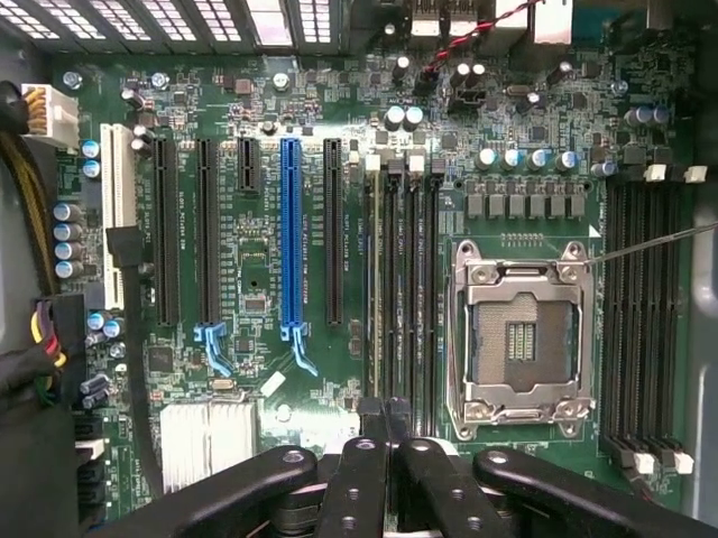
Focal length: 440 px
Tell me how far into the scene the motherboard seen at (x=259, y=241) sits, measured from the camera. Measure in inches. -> It's roughly 8.6 in from the lens.
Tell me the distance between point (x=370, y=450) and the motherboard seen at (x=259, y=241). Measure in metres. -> I get 0.137 m.
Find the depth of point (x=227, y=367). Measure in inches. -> About 8.7 in from the camera.
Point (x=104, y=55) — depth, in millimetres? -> Depth: 212 mm.
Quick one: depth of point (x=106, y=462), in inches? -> 8.7 in, roughly.
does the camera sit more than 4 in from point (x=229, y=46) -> yes
